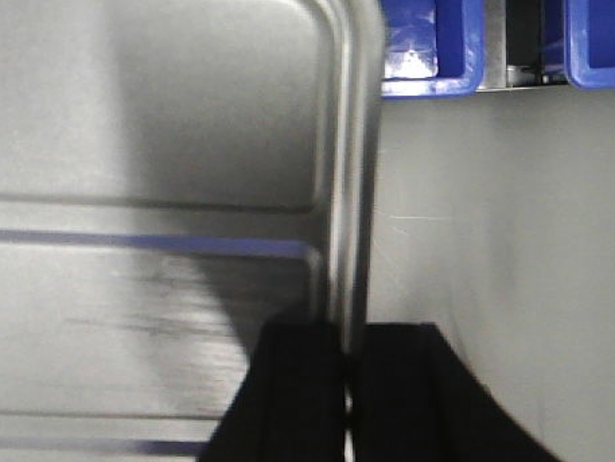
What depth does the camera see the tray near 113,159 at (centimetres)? About 12.4 cm
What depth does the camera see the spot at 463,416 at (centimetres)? About 8.6 cm
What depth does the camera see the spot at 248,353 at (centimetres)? About 13.5 cm
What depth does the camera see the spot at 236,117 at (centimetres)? About 11.9 cm
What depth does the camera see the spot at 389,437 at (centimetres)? About 8.8 cm
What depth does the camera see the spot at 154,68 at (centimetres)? About 11.9 cm
